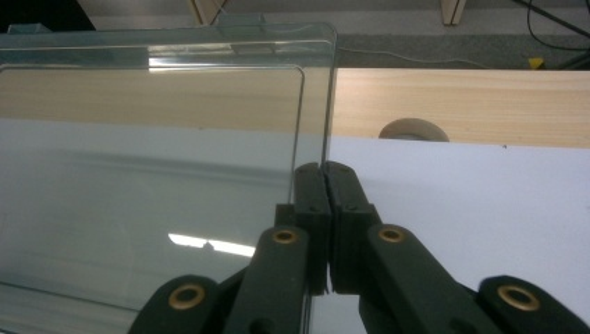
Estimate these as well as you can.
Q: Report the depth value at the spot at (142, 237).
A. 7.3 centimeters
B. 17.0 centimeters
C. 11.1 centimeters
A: B. 17.0 centimeters
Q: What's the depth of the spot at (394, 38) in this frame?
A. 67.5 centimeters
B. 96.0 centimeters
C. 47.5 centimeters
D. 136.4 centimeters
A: D. 136.4 centimeters
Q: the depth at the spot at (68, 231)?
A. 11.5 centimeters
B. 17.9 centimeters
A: B. 17.9 centimeters
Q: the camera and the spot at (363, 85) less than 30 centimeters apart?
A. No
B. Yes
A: B. Yes
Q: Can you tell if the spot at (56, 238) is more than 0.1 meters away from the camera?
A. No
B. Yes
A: B. Yes
